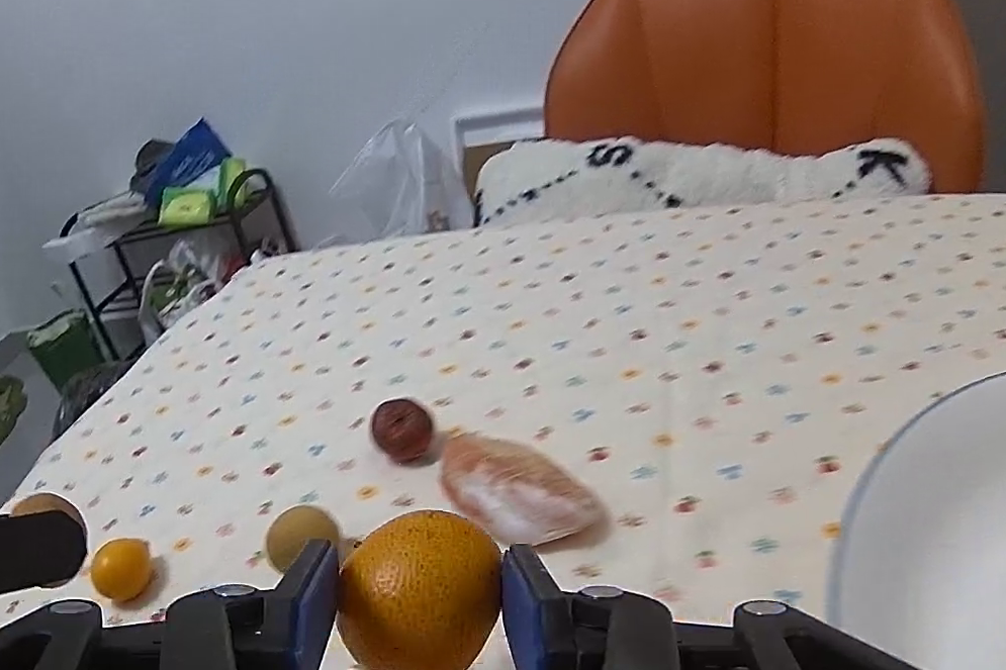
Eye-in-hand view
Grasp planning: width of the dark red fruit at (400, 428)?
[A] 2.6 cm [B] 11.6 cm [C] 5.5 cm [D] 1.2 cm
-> [A]
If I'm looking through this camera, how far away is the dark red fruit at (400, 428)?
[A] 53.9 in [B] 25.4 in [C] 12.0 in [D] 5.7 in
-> [C]
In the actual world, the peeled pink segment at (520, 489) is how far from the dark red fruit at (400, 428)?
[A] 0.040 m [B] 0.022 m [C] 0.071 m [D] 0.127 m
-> [C]
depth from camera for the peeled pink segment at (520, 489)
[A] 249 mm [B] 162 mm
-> [A]
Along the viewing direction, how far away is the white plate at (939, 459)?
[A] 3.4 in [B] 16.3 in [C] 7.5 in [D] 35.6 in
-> [C]
